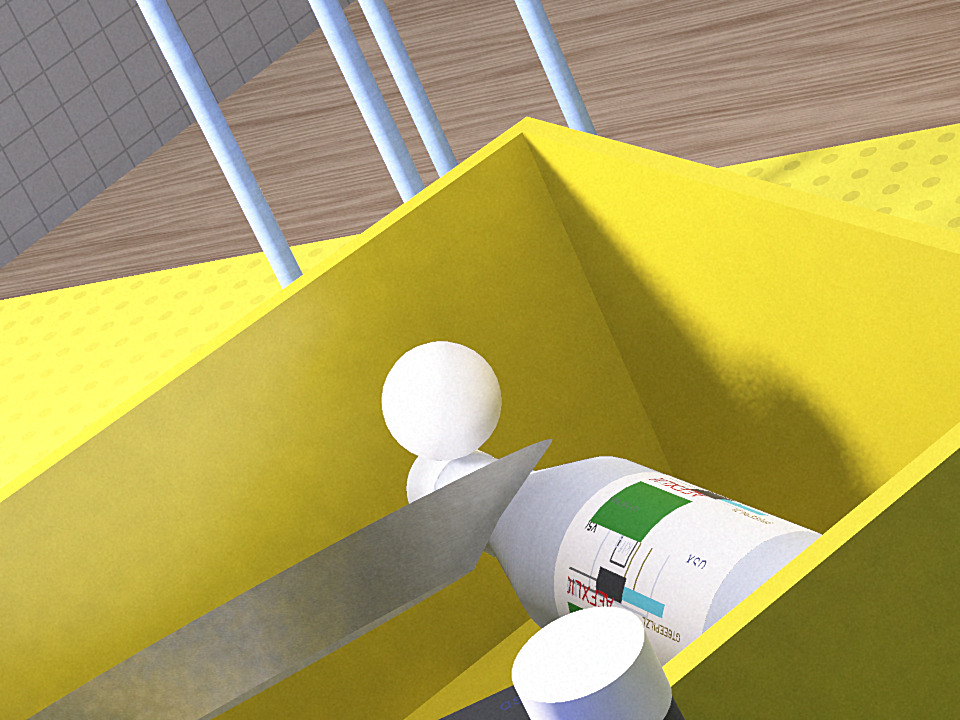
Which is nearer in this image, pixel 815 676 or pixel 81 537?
pixel 815 676

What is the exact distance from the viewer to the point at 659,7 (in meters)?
3.433

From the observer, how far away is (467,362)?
872 millimetres

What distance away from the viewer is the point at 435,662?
3.176 feet

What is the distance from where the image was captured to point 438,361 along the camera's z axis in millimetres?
869

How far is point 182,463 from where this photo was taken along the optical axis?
0.891 m

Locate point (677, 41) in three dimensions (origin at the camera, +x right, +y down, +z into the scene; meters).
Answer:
(0.248, -0.400, 3.324)

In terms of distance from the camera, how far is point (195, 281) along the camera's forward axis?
1361 millimetres

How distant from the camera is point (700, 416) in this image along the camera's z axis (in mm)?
959

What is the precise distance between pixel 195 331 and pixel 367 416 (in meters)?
0.400

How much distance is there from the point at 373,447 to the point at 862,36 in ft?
7.517

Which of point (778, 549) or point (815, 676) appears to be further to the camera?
point (778, 549)

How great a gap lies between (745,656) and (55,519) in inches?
11.80

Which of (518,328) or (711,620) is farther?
(518,328)

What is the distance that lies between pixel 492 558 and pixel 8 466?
0.378 metres

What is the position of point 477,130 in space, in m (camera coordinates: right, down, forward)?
(-0.003, -0.289, 3.337)

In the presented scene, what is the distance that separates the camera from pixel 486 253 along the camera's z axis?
93.9 cm
